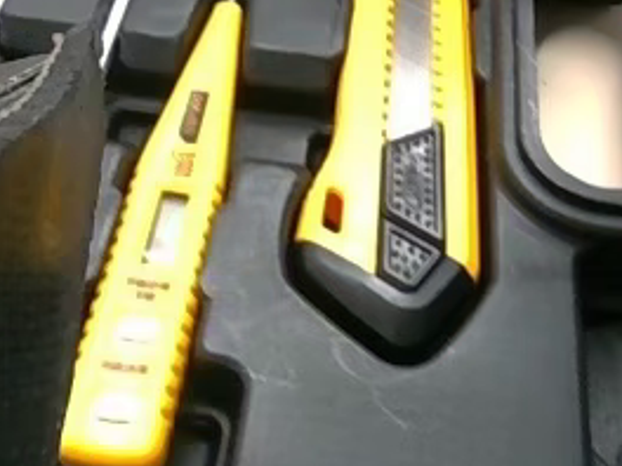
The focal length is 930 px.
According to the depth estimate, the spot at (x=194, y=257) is 0.180 metres from the camera.
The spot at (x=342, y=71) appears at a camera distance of 0.209 metres.
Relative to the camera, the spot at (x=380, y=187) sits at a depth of 0.185 metres.
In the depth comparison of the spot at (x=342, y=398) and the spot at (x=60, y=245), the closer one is the spot at (x=60, y=245).
